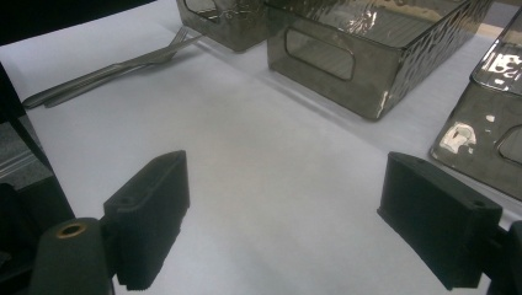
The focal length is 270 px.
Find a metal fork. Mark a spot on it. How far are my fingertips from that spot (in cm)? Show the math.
Where the fingertips would meet: at (281, 163), depth ~ 11.2 cm
Metal fork: at (68, 90), depth ~ 31.3 cm
Forward = object depth - fingertip depth = 31.3 - 11.2 = 20.1 cm
Right of the fingertips ~ -23.5 cm
Down from the fingertips ~ -7.4 cm
Straight-line distance = sqrt(forward**2 + right**2 + down**2) = sqrt(20.1**2 + (-23.5)**2 + (-7.4)**2) = 31.8 cm
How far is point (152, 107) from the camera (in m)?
0.29
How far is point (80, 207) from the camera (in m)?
0.21
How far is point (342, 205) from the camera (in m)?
0.20
